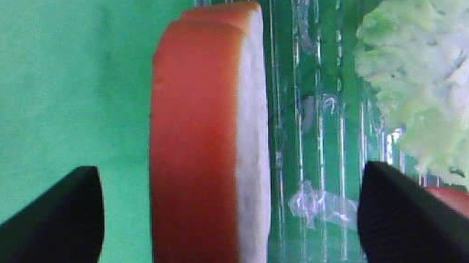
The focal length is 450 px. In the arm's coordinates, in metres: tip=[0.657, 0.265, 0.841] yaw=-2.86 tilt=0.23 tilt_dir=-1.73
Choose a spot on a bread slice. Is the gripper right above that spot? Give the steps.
Bread slice: at (208, 152)
Going straight down, the gripper lands at: (229, 196)
Gap right in the image: about -0.007 m
Gap up in the image: about 0.021 m
Image right, in the arm's axes = (cos(yaw), sin(yaw)) = (cos(-2.86), sin(-2.86)) = (-0.961, -0.278)
Image up, in the arm's axes = (-sin(yaw), cos(yaw)) = (0.278, -0.961)
Move = gap right * image right + gap up * image up = -0.007 * (-0.961, -0.278) + 0.021 * (0.278, -0.961) = (0.013, -0.018) m
New position = tip + move = (0.657, 0.265) + (0.013, -0.018) = (0.670, 0.247) m
Distance to move = sqrt(0.013^2 + (-0.018)^2) = 0.022 m
Lined up (within 0.02 m)? 0.022 >= 0.02, so no
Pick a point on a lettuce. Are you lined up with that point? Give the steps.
Lettuce: at (451, 52)
Going straight down, the gripper lands at: (229, 196)
Gap right in the image: about 0.099 m
Gap up in the image: about 0.034 m
Image right, in the arm's axes = (cos(yaw), sin(yaw)) = (cos(-2.86), sin(-2.86)) = (-0.961, -0.278)
Image up, in the arm's axes = (-sin(yaw), cos(yaw)) = (0.278, -0.961)
Move = gap right * image right + gap up * image up = 0.099 * (-0.961, -0.278) + 0.034 * (0.278, -0.961) = (-0.086, -0.060) m
New position = tip + move = (0.657, 0.265) + (-0.086, -0.060) = (0.571, 0.205) m
Distance to move = sqrt((-0.086)^2 + (-0.060)^2) = 0.105 m
Lined up (within 0.02 m)? 0.105 >= 0.02, so no
